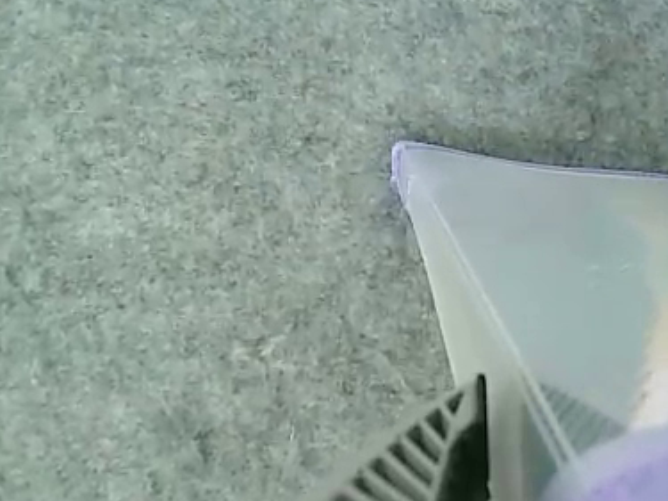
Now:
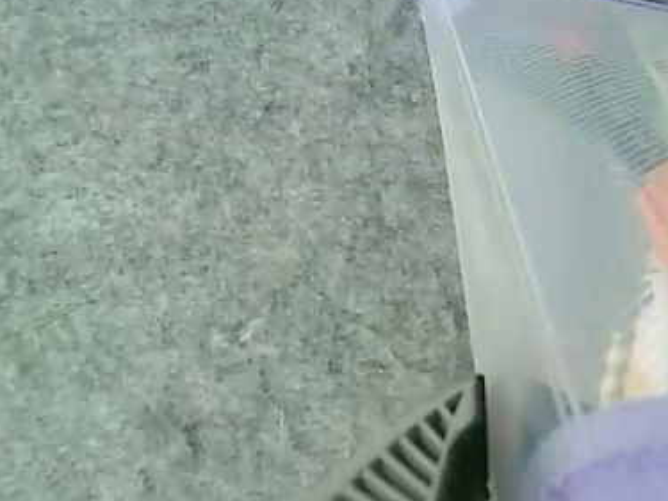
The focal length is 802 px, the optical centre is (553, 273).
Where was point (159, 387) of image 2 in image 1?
[177, 394]
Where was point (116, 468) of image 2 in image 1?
[126, 469]
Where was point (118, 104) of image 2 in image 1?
[167, 121]
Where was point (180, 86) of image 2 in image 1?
[228, 110]
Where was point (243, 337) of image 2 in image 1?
[263, 352]
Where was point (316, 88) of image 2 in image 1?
[355, 124]
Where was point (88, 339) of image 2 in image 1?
[113, 342]
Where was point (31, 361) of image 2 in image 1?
[56, 358]
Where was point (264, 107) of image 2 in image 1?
[305, 137]
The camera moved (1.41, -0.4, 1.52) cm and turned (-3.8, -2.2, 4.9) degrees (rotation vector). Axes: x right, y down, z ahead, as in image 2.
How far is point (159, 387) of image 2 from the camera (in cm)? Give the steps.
In image 1: (177, 394)
Lens distortion: small
With the camera's turn undone = (177, 394) rotated by (3.8, 2.2, -4.9) degrees = (226, 368)
Disparity in x = 226 - 159 = 67 px
Pixels from centre = 226 - 553 = -327 px
Depth = (focal length * move right - pixels from centre * move ahead) / disparity = (802 * 1.41 - (-327) * 1.52) / 67 = (1130.82 - (-497.04)) / 67 = 1627.86 / 67 = 24.3 cm
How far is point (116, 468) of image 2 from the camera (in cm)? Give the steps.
In image 1: (126, 469)
Lens distortion: small
With the camera's turn undone = (126, 469) rotated by (3.8, 2.2, -4.9) degrees = (186, 443)
Disparity in x = 186 - 116 = 70 px
Pixels from centre = 186 - 553 = -367 px
Depth = (focal length * move right - pixels from centre * move ahead) / disparity = (802 * 1.41 - (-367) * 1.52) / 70 = (1130.82 - (-557.84)) / 70 = 1688.66 / 70 = 24.1 cm
